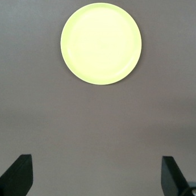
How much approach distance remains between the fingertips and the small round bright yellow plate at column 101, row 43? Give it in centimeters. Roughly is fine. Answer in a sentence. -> Only counting the approach direction, the small round bright yellow plate at column 101, row 43 is forward of the fingertip plane by 37 cm.
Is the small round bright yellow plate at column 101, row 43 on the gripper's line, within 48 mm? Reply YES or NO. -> NO.
